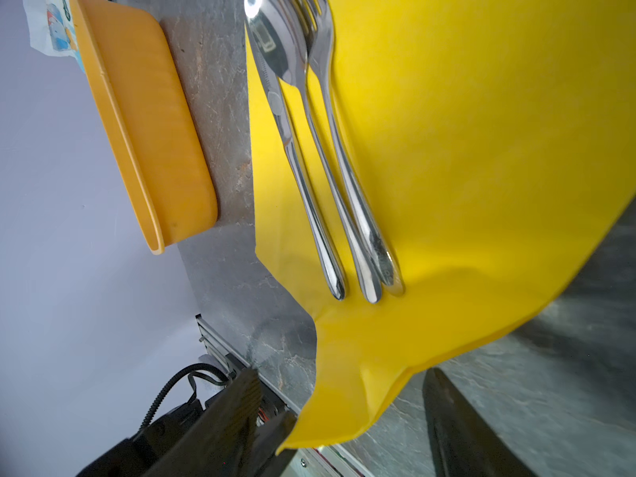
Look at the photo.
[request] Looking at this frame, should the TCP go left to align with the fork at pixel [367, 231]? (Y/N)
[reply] N
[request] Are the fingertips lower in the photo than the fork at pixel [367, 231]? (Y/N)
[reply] Y.
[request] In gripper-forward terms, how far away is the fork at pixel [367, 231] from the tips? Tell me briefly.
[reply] To be level with the fork at pixel [367, 231], the gripper must still advance 5.8cm.
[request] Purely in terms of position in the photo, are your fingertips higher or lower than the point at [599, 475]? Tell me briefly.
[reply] In the photo, the fingertips appear higher than the point at [599, 475].
